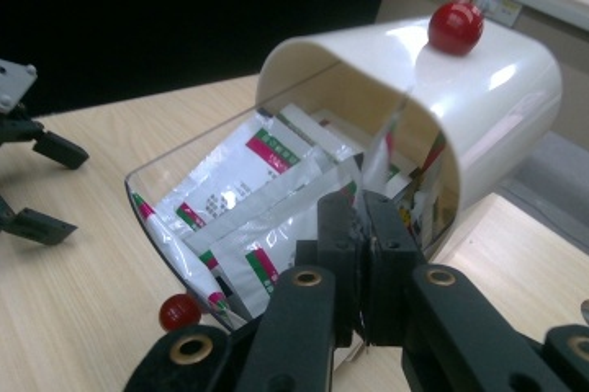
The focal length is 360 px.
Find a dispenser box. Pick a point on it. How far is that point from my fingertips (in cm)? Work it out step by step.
Where the fingertips would meet: pixel (346, 216), depth: about 11.2 cm
Dispenser box: pixel (339, 77), depth: about 23.4 cm
Forward = object depth - fingertip depth = 23.4 - 11.2 = 12.2 cm
Right of the fingertips: about 0.5 cm
Down from the fingertips: about -8.5 cm
Distance = sqrt(forward^2 + right^2 + down^2) = sqrt(12.2^2 + 0.5^2 + (-8.5)^2) = 14.9 cm
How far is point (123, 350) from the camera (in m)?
0.24
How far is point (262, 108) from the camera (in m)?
0.20
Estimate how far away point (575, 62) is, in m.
1.20
